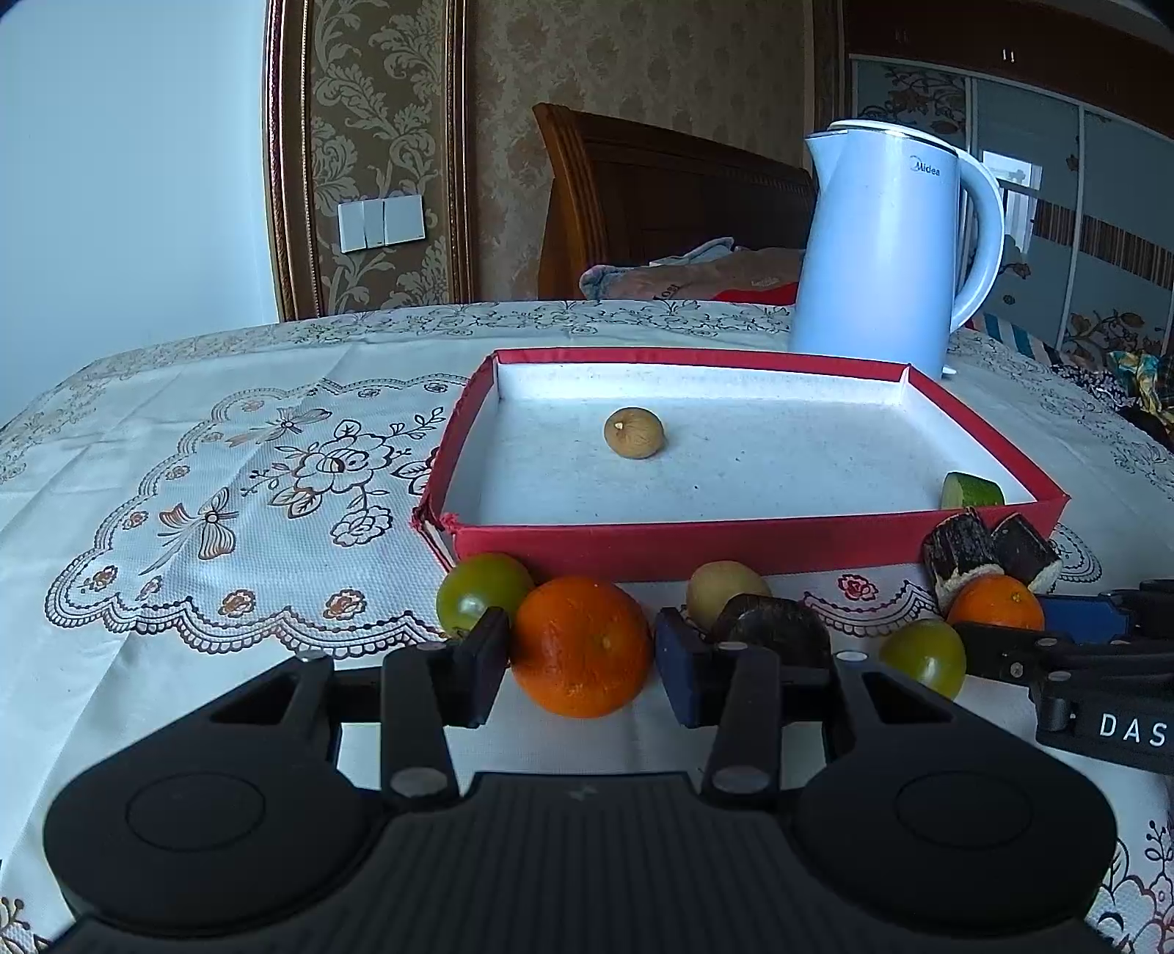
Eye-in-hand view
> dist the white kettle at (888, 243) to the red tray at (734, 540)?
0.329m
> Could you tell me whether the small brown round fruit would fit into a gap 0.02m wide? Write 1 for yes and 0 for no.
0
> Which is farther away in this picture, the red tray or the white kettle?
the white kettle
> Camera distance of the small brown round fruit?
0.290m
